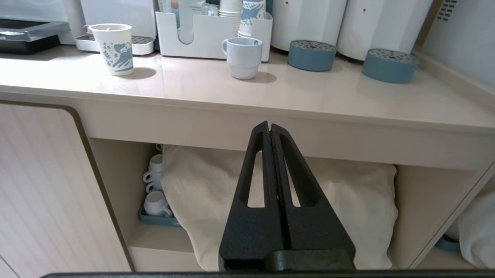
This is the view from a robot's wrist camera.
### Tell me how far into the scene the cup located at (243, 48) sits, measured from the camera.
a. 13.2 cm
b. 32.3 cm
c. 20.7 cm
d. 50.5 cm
d.

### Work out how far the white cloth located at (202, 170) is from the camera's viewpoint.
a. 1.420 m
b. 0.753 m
b.

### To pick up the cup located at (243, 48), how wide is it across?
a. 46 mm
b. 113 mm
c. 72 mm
c.

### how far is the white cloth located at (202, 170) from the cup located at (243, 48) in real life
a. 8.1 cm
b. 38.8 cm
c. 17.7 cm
b.

